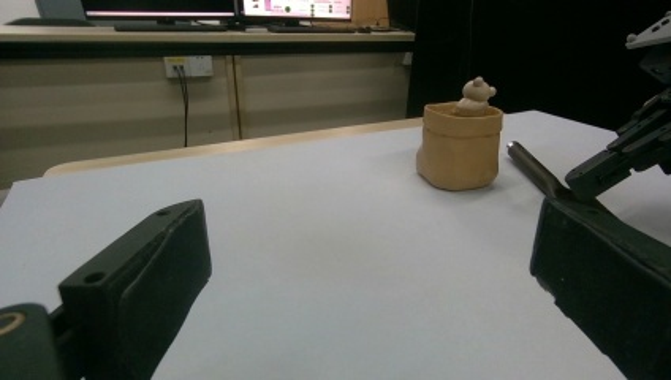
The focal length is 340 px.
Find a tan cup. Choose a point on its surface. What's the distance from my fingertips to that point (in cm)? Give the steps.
Where the fingertips would meet: at (365, 213), depth ≈ 11.4 cm
Tan cup: at (458, 154), depth ≈ 33.1 cm
Ahead = object depth − fingertip depth = 33.1 − 11.4 = 21.7 cm
Right of the fingertips ≈ 10.8 cm
Down from the fingertips ≈ -4.2 cm
Distance = √(ahead² + right² + down²) = √(21.7² + 10.8² + (-4.2)²) = 24.6 cm
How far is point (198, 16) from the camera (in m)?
1.57
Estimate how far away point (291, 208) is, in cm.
31.3
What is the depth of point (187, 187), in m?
0.34
